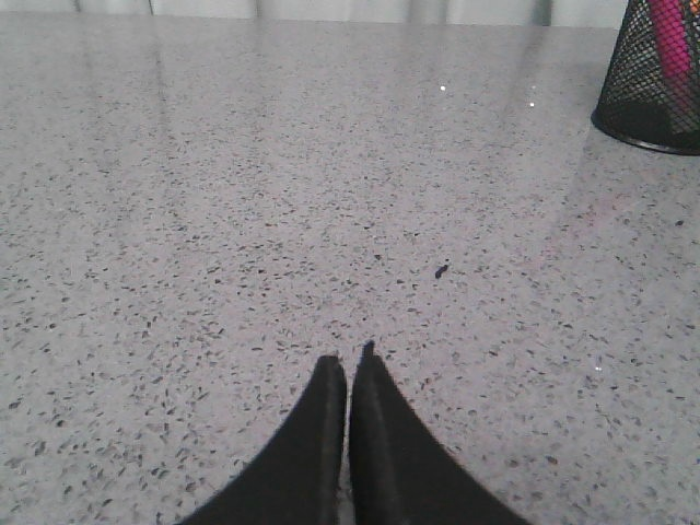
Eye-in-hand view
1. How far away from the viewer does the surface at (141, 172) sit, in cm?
Approx. 27.9 centimeters
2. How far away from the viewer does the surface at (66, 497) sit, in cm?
Approx. 13.8 centimeters
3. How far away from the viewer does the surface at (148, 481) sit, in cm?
Approx. 14.3 centimeters
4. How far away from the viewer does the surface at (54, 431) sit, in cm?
Approx. 15.4 centimeters
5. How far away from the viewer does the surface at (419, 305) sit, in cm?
Approx. 20.2 centimeters
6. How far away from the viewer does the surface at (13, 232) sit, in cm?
Approx. 23.1 centimeters
